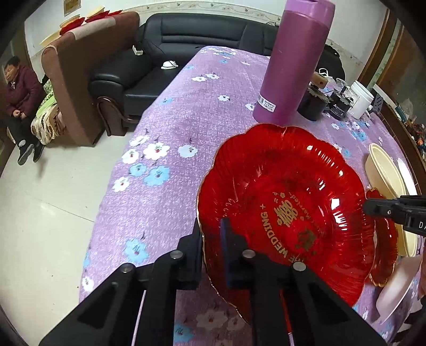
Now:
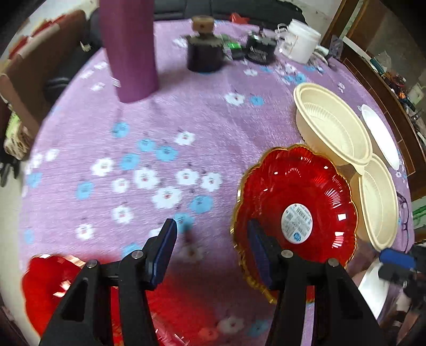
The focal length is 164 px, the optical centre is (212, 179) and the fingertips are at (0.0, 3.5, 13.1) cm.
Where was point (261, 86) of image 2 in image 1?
[345, 141]
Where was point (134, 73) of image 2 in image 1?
[287, 106]
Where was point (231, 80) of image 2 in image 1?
[329, 132]
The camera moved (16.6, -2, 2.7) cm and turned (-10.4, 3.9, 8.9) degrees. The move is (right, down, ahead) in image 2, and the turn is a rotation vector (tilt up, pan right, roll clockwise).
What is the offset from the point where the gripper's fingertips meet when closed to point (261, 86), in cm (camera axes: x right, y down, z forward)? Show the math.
In image 1: (345, 141)
Lens distortion: too large to triangulate
Depth ≈ 22.5 cm
Right of the camera ≈ 7.8 cm
Down from the camera ≈ -14.9 cm
From the fingertips = (right, down, depth) − fingertips = (7.8, -14.9, 22.5) − (0.0, 3.5, 13.1) = (7.8, -18.4, 9.4) cm
Between the fingers? no
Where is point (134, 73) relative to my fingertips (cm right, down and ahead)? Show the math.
In image 1: (287, 106)
Lens distortion: too large to triangulate
Depth ≈ 14.9 cm
Right of the camera ≈ -9.4 cm
Down from the camera ≈ -12.6 cm
From the fingertips = (right, down, depth) − fingertips = (-9.4, -12.6, 14.9) − (0.0, 3.5, 13.1) = (-9.4, -16.1, 1.8) cm
Between the fingers? no
